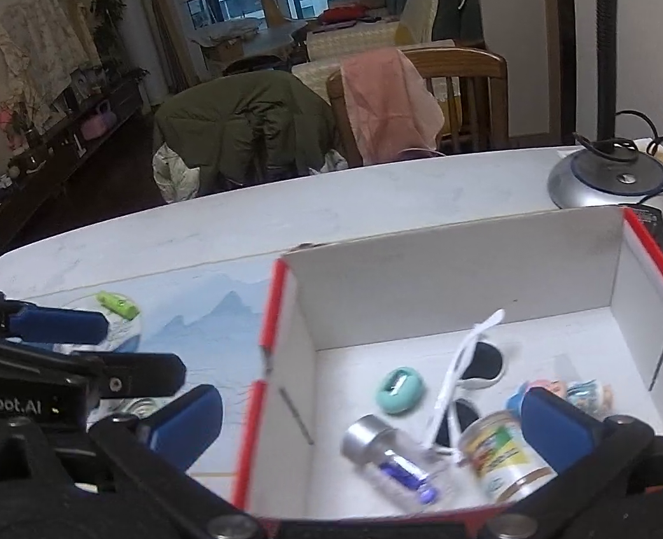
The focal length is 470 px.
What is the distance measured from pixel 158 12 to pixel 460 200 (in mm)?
4888

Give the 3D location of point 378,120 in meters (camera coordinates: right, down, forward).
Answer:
(0.115, -0.375, 1.152)

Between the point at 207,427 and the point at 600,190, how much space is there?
50.6cm

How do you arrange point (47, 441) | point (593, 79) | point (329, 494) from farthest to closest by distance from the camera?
point (593, 79), point (329, 494), point (47, 441)

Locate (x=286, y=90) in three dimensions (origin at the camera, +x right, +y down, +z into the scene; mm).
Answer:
(-129, -487, 1232)

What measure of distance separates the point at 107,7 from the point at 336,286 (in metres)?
4.78

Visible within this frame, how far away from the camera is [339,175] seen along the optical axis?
2.247 feet

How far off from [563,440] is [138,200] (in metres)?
3.07

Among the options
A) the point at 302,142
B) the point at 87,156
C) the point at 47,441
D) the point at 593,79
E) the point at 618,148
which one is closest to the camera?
the point at 47,441

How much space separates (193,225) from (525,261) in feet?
1.58

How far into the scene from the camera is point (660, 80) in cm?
62.9

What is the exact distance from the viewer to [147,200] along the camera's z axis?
2802 mm

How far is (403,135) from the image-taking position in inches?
46.27

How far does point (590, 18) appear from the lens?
2.708ft

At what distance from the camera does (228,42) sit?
316.9 centimetres

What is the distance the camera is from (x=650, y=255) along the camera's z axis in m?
0.28

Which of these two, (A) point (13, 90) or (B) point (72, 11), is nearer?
(A) point (13, 90)

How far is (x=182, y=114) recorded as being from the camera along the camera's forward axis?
131.0cm

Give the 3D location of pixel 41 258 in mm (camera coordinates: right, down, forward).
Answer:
(-525, -23, 742)

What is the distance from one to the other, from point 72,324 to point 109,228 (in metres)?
0.60

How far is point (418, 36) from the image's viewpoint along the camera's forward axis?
2.02 m

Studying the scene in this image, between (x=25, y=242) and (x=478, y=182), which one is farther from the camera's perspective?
(x=25, y=242)

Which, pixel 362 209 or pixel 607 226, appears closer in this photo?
pixel 607 226
